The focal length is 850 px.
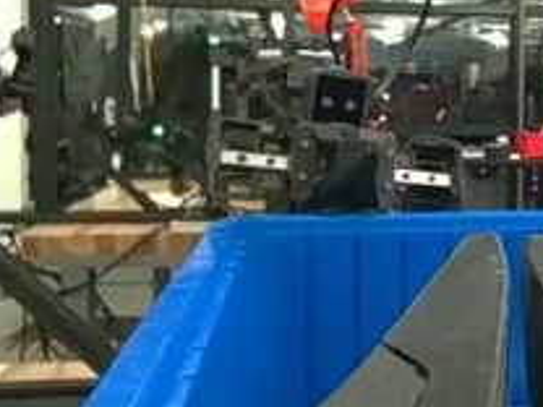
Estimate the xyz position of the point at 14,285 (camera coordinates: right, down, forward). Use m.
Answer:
(-0.206, 0.065, 0.778)

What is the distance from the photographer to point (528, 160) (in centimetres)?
441.4

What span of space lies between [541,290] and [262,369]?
0.443 m

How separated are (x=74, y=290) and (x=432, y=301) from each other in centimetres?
185.0

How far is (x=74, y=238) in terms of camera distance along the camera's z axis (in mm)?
1851

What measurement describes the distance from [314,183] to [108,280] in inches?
54.98

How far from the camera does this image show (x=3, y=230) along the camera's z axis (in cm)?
196.5

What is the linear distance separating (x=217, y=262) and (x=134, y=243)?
4.663 feet

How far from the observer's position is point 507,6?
508.5 cm

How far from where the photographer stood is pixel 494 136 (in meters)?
4.761

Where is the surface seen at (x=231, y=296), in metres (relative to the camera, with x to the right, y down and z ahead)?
(-0.017, 0.043, 0.428)

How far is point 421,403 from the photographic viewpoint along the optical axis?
6.6cm

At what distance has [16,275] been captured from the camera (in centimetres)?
77.7

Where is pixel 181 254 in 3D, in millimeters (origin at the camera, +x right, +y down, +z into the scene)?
(-170, 98, 1818)

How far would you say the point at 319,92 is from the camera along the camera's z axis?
643mm

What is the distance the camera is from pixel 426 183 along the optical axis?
627mm
